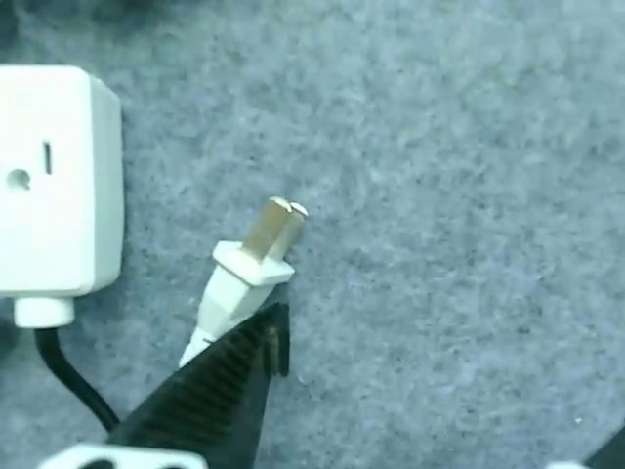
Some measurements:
| the loose plug near (249, 269) camera range | 0.11 m |
| pixel (119, 211) depth | 0.11 m |
| pixel (528, 233) depth estimate | 0.12 m |
| measured distance the loose plug near (249, 269) to pixel (604, 98) | 0.11 m |
| pixel (604, 98) distance from lens | 0.12 m |
| closer to camera (pixel (608, 207) vs pixel (208, 394)) | Pixel (208, 394) |
